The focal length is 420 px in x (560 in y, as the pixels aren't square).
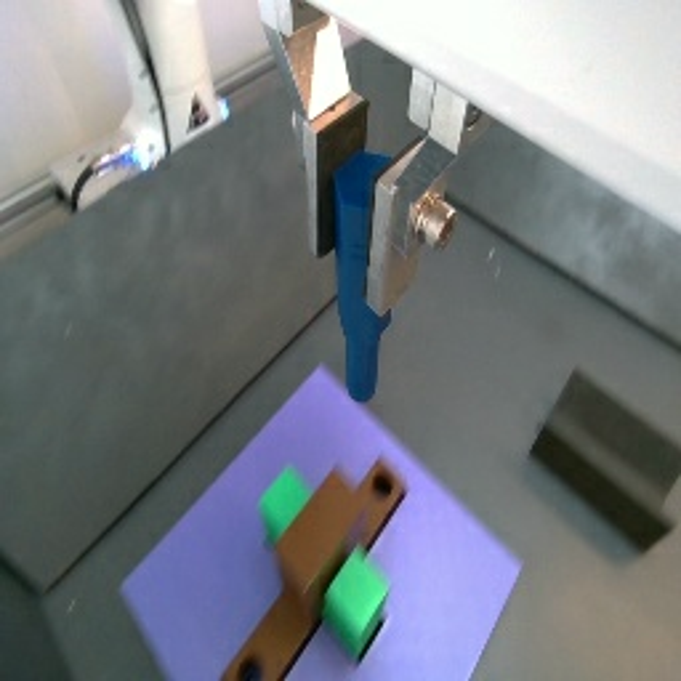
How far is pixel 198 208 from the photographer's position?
1.498ft

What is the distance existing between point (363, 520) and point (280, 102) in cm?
39.6

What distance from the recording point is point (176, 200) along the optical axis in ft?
1.46

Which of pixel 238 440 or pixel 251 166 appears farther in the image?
pixel 251 166

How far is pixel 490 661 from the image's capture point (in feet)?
1.15

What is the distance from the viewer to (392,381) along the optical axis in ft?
1.63

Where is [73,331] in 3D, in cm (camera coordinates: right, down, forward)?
(-24.5, -0.9, 39.0)

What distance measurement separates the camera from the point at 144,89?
0.55 meters

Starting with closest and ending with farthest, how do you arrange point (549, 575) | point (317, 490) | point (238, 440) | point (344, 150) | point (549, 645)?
1. point (344, 150)
2. point (317, 490)
3. point (549, 645)
4. point (549, 575)
5. point (238, 440)

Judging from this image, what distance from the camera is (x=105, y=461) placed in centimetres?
40.4

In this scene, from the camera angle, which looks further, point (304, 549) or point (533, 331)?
point (533, 331)

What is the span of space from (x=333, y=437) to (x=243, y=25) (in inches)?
34.54

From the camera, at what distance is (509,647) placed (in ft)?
1.17

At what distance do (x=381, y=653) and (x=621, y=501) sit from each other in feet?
0.83

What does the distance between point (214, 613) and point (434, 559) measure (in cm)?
17.9

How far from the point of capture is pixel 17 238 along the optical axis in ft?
2.32

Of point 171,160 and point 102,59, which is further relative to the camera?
point 102,59

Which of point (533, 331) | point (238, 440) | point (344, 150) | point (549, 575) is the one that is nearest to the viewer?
point (344, 150)

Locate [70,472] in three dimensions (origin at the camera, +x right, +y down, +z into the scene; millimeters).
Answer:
(-246, 91, 387)

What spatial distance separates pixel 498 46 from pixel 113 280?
42.1 cm

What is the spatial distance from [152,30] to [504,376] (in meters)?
0.53

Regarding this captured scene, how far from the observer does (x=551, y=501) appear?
1.383 feet

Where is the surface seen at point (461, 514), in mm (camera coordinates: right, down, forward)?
(112, 111, 359)
